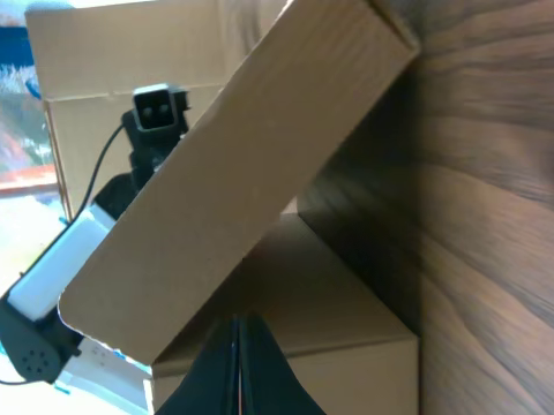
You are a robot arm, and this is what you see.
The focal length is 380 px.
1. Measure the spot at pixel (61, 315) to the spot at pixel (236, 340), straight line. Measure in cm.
~6.4 cm.
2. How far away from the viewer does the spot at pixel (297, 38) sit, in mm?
~104 mm.
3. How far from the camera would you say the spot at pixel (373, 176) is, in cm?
~16.2 cm.
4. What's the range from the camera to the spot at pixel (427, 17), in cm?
~11.0 cm.
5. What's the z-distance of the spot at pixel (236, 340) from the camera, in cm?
~7.7 cm.
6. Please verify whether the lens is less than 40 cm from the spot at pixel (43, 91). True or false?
False.
